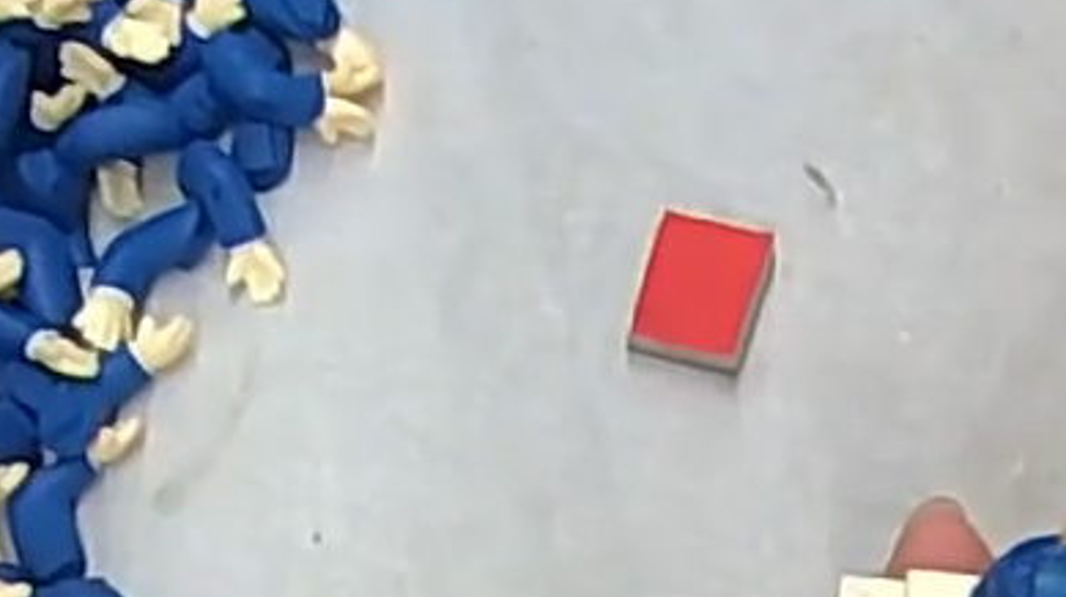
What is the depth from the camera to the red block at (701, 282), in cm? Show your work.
Edges: (722, 219), (685, 365)
True span across the line of sight ≈ 2.3 cm
Span in the image = √((722 − 685)² + (365 − 219)²) = 151 px
Focal length ≈ 1750 px
Distance from the camera = focal length × true span / span in the image = 1750 × 2.3 / 151 = 26.7 cm
